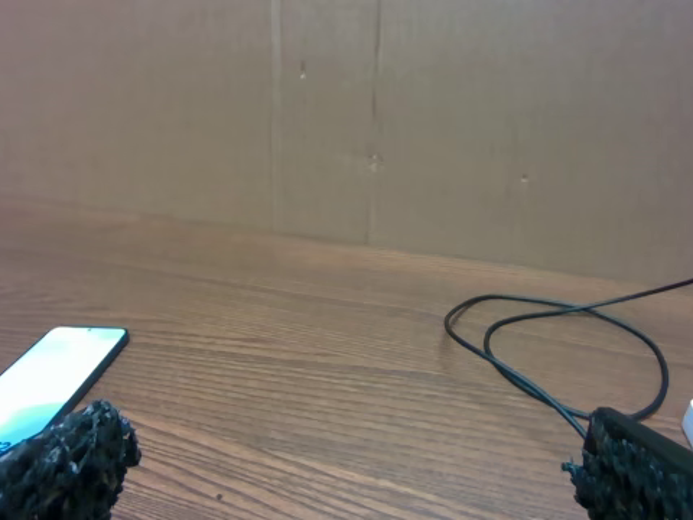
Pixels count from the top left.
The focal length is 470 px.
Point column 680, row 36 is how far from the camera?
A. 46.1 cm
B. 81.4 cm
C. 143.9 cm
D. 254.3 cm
A.
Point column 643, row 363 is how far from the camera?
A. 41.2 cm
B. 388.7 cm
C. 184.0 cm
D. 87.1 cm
A.
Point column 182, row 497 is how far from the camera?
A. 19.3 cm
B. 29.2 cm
B.
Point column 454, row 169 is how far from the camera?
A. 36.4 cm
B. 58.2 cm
B.
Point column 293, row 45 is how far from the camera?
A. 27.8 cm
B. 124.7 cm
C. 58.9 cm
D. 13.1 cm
C.
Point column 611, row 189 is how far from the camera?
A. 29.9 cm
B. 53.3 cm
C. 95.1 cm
B.
